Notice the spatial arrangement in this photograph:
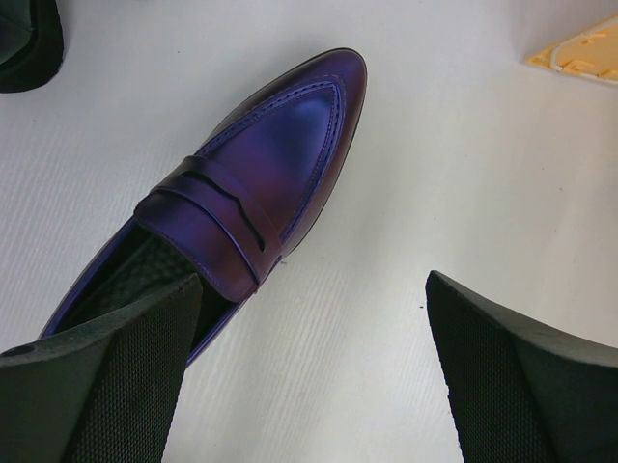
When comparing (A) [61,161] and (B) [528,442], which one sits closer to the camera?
(B) [528,442]

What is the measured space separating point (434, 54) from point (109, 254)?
0.297m

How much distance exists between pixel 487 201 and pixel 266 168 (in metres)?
0.219

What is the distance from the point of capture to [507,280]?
358 mm

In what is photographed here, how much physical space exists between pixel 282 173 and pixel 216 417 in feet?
0.664

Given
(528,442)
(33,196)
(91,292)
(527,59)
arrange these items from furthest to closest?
1. (527,59)
2. (33,196)
3. (91,292)
4. (528,442)

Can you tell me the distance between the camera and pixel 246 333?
0.301 meters

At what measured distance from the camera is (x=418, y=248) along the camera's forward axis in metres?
0.333

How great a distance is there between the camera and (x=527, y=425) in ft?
0.251

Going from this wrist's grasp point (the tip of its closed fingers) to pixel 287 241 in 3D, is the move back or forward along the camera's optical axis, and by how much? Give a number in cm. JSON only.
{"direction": "forward", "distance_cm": 10.5}

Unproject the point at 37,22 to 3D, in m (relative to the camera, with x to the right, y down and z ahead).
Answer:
(-0.166, -0.126, 0.224)

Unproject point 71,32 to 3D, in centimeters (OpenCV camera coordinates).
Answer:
(-16.7, -13.9, 25.8)

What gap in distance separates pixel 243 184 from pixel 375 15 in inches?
7.73

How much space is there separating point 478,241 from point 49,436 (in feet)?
1.130

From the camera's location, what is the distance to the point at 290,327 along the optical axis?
0.310 m

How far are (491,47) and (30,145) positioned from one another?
1.245 ft

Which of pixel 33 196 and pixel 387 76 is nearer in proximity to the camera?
pixel 33 196

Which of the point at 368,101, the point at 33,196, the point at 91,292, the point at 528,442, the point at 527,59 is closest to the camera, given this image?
the point at 528,442

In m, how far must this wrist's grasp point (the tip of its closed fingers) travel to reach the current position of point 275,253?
0.097

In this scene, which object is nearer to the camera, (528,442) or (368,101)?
(528,442)

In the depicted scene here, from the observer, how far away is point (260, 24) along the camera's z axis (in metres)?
0.288

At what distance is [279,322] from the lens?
0.307 metres

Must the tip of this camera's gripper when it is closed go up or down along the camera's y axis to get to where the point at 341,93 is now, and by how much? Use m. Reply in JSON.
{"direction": "up", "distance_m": 0.112}

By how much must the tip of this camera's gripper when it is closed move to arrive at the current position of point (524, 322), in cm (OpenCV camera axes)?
(5.4, 0.4, -5.6)

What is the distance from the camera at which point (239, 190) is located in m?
0.219

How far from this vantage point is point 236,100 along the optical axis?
28.8 cm

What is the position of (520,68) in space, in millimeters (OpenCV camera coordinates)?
(191, -153, 346)
